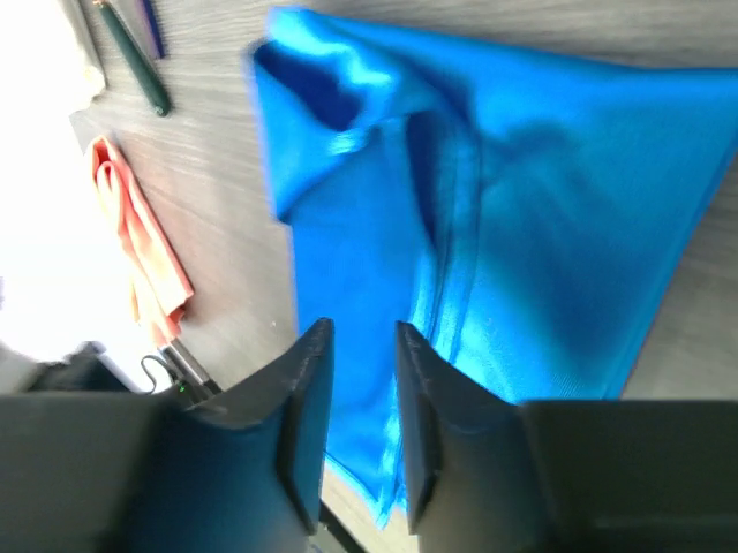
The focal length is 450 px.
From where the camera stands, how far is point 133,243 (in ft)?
1.482

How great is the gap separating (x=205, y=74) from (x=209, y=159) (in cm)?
5.7

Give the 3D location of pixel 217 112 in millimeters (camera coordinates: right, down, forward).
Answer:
(-88, -94, 258)

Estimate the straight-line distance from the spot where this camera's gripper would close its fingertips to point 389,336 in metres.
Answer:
0.044

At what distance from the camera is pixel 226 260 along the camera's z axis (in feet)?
1.109

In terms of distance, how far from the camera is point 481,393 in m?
0.085

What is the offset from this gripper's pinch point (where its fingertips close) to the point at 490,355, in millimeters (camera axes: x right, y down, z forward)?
(44, 10, 7)

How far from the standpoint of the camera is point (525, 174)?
4.55 inches

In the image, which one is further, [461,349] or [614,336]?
[461,349]

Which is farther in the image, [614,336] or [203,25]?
[203,25]

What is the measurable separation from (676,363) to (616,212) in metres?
0.045

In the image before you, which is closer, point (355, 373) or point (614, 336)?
point (614, 336)

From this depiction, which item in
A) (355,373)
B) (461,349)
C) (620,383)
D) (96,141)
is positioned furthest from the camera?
(96,141)

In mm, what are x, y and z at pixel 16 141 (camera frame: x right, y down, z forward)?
(-490, -187, 618)

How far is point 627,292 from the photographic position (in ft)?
0.363

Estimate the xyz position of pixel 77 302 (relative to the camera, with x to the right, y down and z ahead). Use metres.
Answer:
(-0.490, 0.044, 0.748)

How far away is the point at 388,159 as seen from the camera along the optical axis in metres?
0.143

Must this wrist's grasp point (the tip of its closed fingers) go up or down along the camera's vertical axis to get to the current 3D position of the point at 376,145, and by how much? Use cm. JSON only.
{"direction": "up", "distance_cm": 5.9}

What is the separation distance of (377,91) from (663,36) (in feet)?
0.218

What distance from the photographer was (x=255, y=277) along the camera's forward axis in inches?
12.14

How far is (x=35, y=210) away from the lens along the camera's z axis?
662mm

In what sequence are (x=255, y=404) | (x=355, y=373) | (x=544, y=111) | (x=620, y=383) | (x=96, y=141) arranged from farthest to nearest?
(x=96, y=141) → (x=355, y=373) → (x=620, y=383) → (x=544, y=111) → (x=255, y=404)

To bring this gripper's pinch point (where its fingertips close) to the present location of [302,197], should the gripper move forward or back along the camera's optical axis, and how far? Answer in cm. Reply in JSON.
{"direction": "forward", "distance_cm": 2.8}

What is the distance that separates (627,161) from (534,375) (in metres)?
0.073

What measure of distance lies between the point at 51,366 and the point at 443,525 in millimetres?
195

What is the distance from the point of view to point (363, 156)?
0.148 m

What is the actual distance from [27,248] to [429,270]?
29.44 inches
